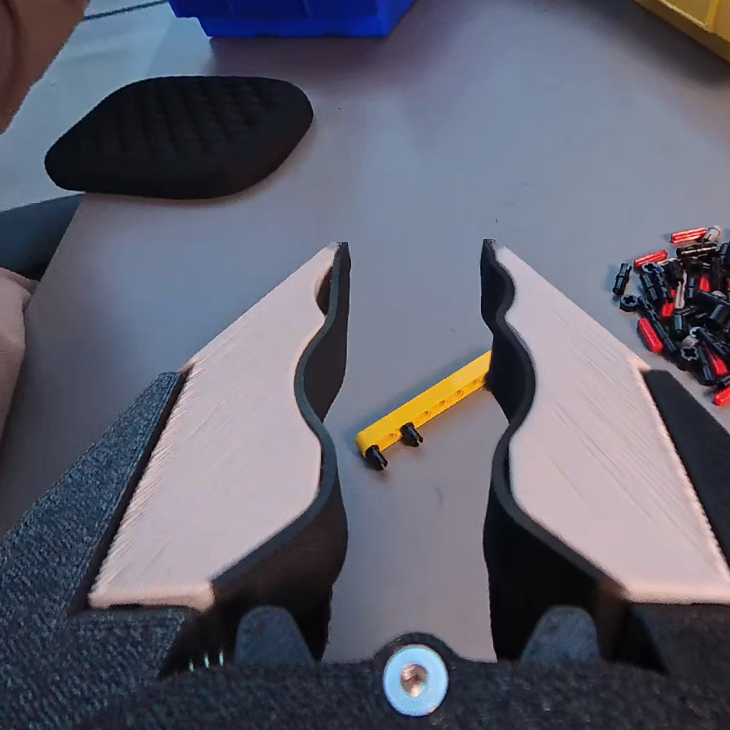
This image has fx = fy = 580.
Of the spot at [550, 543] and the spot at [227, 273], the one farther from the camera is the spot at [227, 273].
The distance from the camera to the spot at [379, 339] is 27 cm.
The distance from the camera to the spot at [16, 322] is 31 cm.
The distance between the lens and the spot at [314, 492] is 8 cm.
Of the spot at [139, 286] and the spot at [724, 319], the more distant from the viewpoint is the spot at [139, 286].
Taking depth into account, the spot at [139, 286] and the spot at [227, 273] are 5 cm apart.
